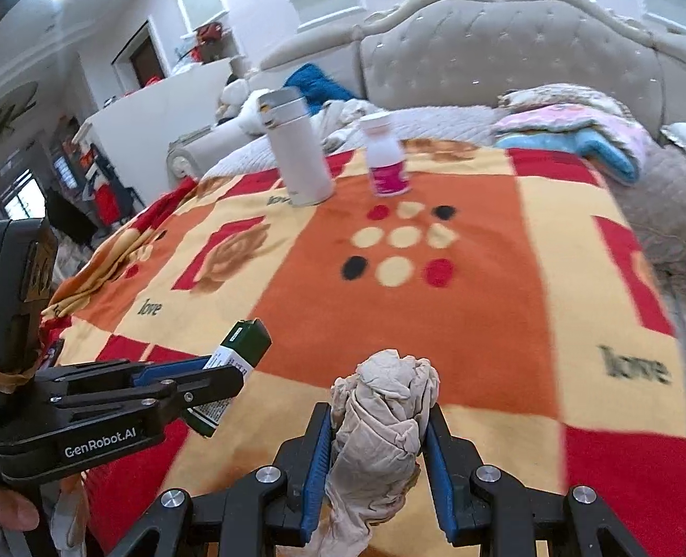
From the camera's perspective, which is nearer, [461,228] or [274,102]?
[461,228]

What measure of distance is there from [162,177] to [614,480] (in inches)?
81.77

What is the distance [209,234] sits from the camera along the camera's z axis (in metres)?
0.49

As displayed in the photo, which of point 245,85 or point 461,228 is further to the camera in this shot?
point 245,85

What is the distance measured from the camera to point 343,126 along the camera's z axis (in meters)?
1.30

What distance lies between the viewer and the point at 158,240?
0.54 metres

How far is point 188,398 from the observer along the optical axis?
0.14 meters

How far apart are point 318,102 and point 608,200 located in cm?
162.1

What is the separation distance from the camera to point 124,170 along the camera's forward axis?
1407 millimetres

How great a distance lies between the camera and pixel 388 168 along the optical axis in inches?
14.99

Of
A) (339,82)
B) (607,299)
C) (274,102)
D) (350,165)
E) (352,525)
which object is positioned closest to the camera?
(352,525)

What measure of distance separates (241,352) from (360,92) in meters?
1.76

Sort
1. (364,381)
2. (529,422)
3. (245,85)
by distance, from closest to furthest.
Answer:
(364,381) → (529,422) → (245,85)

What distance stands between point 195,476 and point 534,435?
0.22 m

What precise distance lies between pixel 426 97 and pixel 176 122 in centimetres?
142.0

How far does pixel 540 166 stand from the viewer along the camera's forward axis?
384 mm

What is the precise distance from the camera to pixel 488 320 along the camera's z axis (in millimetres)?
207

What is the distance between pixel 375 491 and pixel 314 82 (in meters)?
1.89

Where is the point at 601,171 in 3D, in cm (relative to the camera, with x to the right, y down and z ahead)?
(71.6, -34.7, 67.2)

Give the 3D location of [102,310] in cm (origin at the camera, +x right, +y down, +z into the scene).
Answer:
(-40.9, 3.4, 43.5)

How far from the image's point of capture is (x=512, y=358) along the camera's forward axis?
0.18m

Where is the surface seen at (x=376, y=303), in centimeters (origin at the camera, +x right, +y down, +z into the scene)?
(2.6, 2.0, 25.6)

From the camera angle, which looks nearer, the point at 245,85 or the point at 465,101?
the point at 465,101
